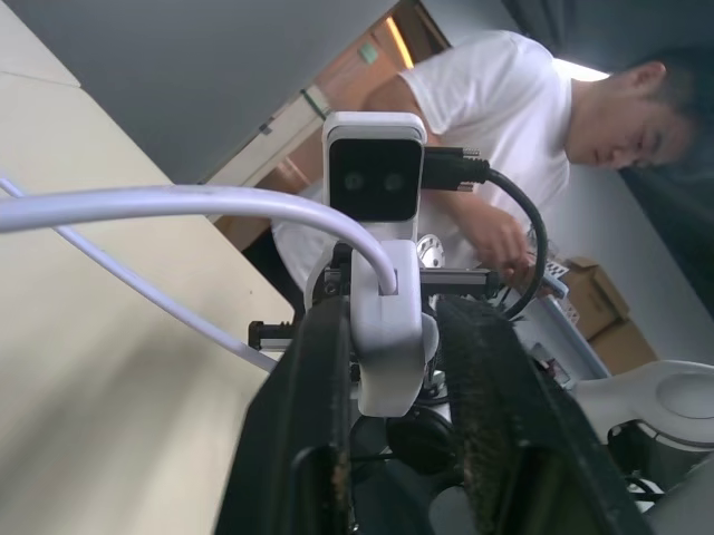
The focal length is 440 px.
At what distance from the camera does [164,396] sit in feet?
0.954

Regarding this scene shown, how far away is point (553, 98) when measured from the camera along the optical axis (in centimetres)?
81.7

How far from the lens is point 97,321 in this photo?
0.281 metres

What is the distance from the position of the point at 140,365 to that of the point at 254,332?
0.124 m

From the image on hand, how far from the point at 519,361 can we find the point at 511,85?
0.845 meters

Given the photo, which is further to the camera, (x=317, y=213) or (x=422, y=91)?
(x=422, y=91)

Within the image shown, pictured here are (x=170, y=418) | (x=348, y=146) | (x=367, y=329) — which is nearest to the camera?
(x=367, y=329)

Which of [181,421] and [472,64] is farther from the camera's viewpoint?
[472,64]

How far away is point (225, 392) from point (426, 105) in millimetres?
609

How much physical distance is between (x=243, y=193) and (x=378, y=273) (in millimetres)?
34

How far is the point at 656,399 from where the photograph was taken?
0.302 meters

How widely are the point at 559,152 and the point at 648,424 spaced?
681 millimetres

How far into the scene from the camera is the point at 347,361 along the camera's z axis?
0.232 feet

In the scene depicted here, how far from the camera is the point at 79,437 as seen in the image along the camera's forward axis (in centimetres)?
22.1

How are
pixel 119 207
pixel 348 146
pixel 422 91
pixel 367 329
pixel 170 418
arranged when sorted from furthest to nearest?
pixel 422 91 → pixel 170 418 → pixel 348 146 → pixel 367 329 → pixel 119 207

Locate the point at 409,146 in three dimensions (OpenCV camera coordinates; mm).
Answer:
(19, -45, 160)

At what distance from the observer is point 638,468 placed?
0.995ft

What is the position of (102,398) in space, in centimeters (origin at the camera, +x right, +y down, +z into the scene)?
(-14.5, 7.4, 24.8)

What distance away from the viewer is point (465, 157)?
0.173 m

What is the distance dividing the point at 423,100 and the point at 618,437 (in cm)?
60.9

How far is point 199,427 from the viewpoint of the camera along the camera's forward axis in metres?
0.299

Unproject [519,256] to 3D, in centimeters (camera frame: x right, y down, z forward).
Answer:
(27.1, -2.1, 73.5)
